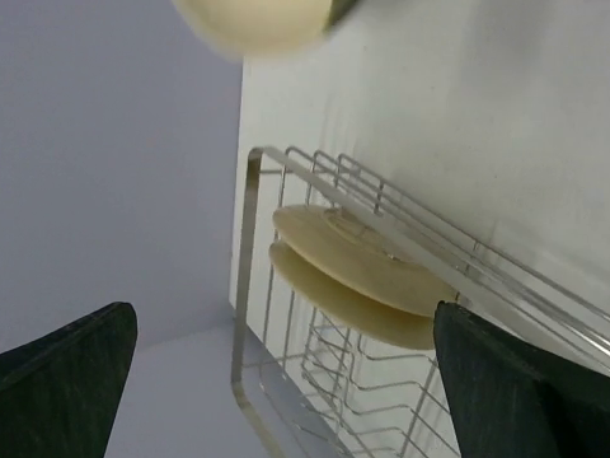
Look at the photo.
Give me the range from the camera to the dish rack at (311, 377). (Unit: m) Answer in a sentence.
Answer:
The dish rack at (311, 377) sits about 0.609 m away.
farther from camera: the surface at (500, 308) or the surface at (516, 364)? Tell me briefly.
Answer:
The surface at (500, 308), I'd say.
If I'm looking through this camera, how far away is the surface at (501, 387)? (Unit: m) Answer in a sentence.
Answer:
I'd estimate 0.098 m.
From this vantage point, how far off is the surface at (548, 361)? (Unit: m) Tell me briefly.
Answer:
Roughly 0.094 m.
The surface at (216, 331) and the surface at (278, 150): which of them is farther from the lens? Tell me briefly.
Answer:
Probably the surface at (216, 331).
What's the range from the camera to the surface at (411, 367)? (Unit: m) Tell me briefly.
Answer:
0.457 m from the camera.
